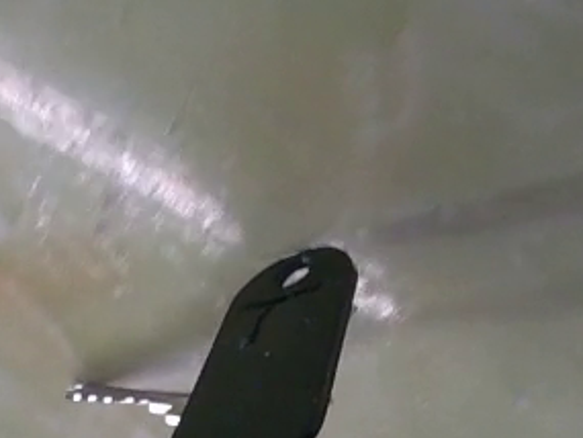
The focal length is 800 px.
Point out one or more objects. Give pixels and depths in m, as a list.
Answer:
- black key (266, 365): 0.112 m

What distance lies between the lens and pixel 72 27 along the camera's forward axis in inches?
4.80

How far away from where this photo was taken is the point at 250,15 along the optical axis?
12.0 centimetres

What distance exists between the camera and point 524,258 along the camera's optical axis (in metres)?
0.133

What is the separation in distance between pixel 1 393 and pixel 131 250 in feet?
0.141

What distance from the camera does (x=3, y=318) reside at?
14.3 cm

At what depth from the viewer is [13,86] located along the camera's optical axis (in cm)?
12.6

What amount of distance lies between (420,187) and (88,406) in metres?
0.075

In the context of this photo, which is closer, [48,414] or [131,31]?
[131,31]

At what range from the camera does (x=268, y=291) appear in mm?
130

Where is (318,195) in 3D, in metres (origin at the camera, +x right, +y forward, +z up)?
(0.004, 0.130, 0.004)

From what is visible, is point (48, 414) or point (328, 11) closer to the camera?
point (328, 11)

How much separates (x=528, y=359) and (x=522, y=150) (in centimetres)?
3.8

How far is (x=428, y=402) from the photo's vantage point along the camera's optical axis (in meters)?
0.145

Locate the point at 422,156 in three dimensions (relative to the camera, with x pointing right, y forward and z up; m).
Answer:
(0.020, 0.127, 0.009)

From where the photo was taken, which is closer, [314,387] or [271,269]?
[314,387]

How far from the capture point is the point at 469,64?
12.1cm

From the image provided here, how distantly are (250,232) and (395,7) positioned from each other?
42 millimetres
